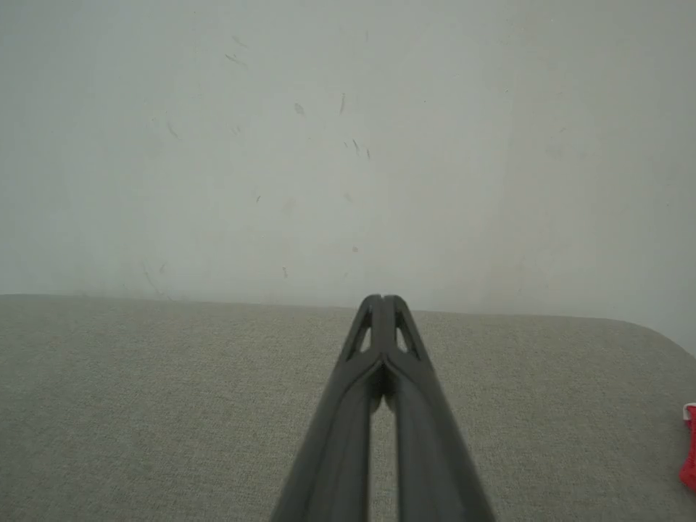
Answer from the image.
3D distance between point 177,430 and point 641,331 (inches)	22
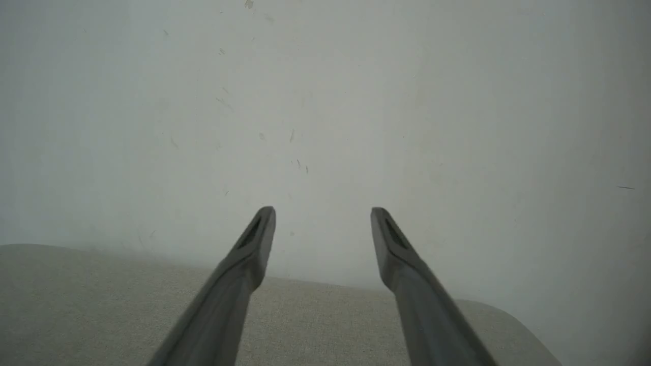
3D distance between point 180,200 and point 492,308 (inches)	28
